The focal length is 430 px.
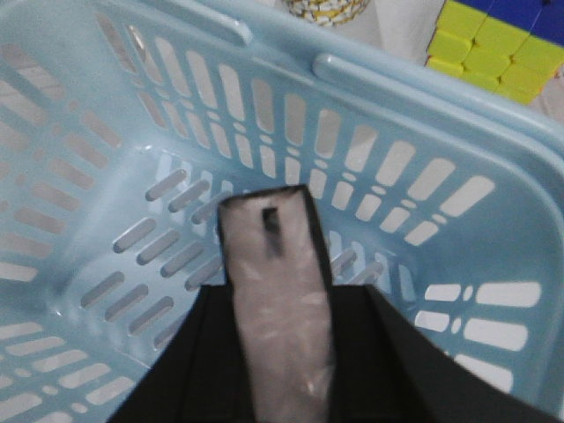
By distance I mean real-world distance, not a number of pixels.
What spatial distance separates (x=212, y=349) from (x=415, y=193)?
179 mm

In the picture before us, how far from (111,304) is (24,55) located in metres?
0.18

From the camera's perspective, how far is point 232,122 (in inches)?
10.76

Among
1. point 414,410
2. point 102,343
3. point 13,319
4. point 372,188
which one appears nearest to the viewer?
point 414,410

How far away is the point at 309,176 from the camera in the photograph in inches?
11.51

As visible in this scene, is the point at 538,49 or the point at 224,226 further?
the point at 538,49

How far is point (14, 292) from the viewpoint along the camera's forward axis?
0.30 metres

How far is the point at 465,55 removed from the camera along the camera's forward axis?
33.1cm

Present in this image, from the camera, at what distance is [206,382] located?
0.08 m

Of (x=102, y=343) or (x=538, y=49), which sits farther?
(x=102, y=343)

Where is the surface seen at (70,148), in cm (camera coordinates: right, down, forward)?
(-14.1, -3.6, 29.6)

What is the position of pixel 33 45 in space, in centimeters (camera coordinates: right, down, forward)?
(-13.0, -8.3, 23.3)

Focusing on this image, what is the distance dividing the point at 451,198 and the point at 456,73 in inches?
6.71

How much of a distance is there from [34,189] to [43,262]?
0.199 feet

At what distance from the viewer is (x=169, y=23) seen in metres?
0.21

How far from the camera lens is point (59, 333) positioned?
0.31 metres

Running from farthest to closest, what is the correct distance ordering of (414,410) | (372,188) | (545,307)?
(372,188) → (545,307) → (414,410)

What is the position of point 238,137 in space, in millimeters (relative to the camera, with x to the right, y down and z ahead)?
(-27, -43, 291)

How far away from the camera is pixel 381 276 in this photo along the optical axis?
0.33 meters

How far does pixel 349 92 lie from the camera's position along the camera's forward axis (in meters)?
0.19

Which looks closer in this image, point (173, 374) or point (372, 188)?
point (173, 374)

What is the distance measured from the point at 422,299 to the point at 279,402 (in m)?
0.24

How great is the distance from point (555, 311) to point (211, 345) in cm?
13.7
